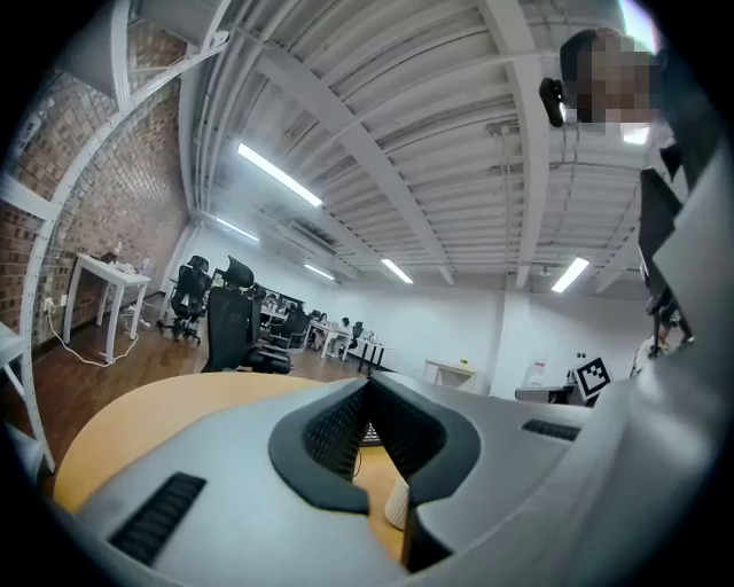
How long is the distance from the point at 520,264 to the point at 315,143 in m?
3.456

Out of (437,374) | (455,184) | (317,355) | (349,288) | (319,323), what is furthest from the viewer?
(349,288)

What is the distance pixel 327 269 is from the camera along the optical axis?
497.0 centimetres

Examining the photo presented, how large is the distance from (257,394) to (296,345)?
7.797 feet

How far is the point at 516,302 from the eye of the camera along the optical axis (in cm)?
291.3

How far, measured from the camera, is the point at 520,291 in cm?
291.9

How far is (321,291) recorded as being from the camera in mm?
5673

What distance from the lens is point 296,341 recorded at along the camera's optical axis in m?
2.555

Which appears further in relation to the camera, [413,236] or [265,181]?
[413,236]

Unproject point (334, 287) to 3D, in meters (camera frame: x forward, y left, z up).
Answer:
(5.471, 1.120, 0.152)

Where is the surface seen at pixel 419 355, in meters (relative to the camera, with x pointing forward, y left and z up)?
(3.892, -1.183, -1.526)

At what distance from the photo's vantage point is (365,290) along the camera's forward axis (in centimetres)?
524.7

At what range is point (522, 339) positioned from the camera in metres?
2.677

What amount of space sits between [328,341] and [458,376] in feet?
9.862

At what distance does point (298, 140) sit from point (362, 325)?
443.9 centimetres

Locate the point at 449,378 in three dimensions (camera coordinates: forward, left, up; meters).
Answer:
(3.248, -1.681, -1.842)

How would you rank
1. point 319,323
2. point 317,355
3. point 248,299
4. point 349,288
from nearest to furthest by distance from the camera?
point 248,299, point 317,355, point 319,323, point 349,288

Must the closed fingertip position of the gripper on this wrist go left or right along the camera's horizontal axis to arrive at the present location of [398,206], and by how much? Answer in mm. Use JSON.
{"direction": "right", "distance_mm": 359}

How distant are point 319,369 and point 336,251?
115.22 inches

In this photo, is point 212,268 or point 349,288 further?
point 349,288

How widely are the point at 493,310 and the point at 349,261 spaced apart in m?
3.889

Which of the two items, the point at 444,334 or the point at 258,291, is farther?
the point at 444,334

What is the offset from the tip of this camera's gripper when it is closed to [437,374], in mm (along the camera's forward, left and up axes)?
(3273, -1458, -1724)

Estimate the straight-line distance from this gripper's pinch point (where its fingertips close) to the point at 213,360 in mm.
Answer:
1092

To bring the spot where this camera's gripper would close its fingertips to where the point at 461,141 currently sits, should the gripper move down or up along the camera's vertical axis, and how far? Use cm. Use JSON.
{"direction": "up", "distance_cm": 152.1}

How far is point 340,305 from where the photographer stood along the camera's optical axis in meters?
5.214

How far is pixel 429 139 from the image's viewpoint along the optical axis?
133.9cm
